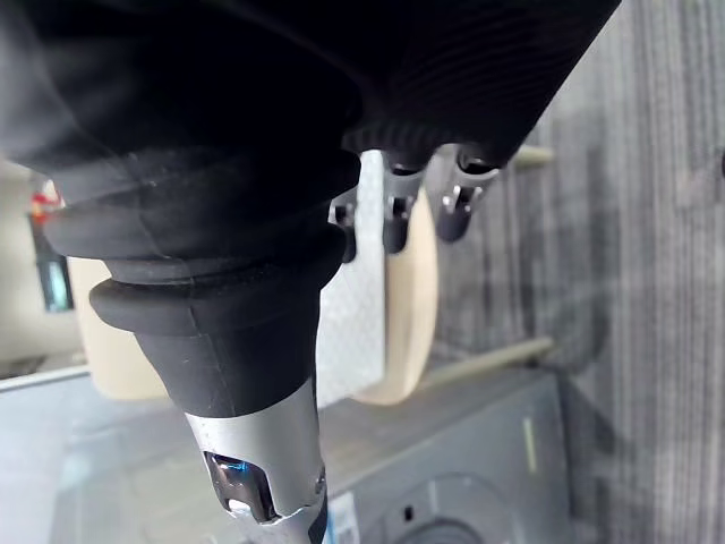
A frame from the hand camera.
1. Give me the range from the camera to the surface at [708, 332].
roughly 0.486 metres
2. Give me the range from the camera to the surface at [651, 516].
roughly 0.566 metres
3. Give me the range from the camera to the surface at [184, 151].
roughly 0.043 metres
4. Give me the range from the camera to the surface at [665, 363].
roughly 0.532 metres
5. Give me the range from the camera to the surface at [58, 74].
roughly 0.034 metres
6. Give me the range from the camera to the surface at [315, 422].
roughly 0.081 metres
